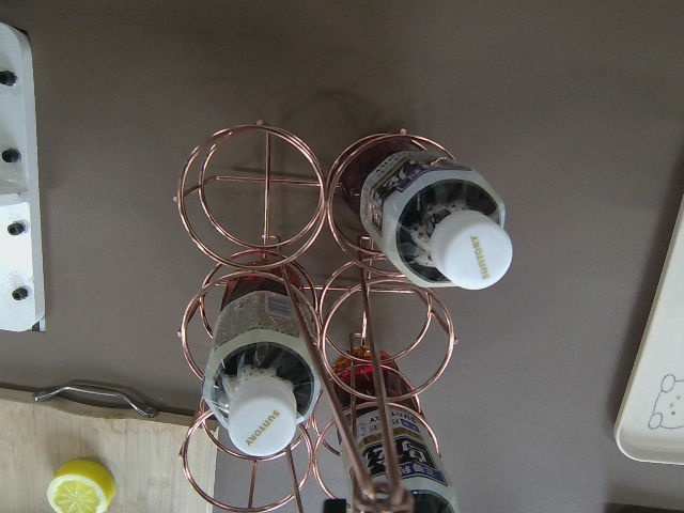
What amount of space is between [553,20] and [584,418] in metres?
0.353

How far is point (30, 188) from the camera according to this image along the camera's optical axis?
0.408m

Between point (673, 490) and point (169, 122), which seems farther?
point (673, 490)

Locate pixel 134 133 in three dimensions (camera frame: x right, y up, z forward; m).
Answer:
(-0.168, 0.102, 0.402)

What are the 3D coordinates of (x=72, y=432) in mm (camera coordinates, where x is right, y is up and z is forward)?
(-261, -167, 478)

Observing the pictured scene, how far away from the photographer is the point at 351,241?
422 mm

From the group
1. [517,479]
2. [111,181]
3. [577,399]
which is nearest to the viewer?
[111,181]

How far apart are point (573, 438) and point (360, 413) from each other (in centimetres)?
24.6

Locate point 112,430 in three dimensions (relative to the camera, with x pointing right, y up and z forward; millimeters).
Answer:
(-220, -164, 475)

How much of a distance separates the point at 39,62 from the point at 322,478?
448mm

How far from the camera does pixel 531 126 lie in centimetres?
39.2

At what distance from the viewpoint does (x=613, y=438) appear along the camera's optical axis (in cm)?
48.0

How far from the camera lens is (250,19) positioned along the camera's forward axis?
0.373m

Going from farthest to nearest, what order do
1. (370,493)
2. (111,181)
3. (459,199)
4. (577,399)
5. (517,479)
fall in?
(517,479)
(577,399)
(111,181)
(459,199)
(370,493)

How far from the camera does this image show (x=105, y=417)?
1.551 ft

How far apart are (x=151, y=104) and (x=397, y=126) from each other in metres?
0.196

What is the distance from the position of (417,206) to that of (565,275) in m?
0.238

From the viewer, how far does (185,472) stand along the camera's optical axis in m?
0.476

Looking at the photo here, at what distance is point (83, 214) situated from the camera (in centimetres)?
42.5

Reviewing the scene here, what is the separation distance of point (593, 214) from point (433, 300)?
150 mm

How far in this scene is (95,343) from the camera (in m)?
0.464

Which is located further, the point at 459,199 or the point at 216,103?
the point at 216,103

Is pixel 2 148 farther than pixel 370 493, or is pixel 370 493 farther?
pixel 2 148
